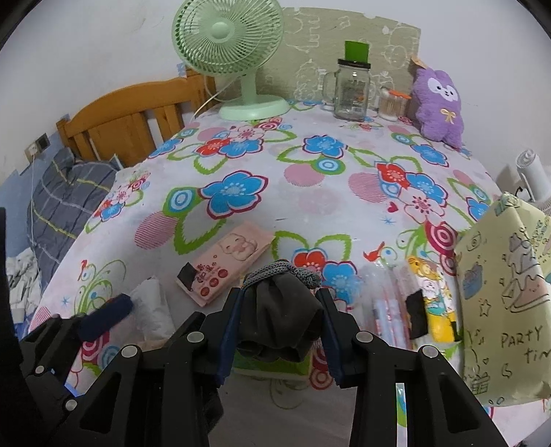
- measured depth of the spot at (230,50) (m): 0.310
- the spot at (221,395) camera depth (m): 0.118
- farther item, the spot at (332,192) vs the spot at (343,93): spot at (343,93)
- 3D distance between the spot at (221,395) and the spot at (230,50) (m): 0.476
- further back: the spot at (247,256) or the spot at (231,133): spot at (231,133)
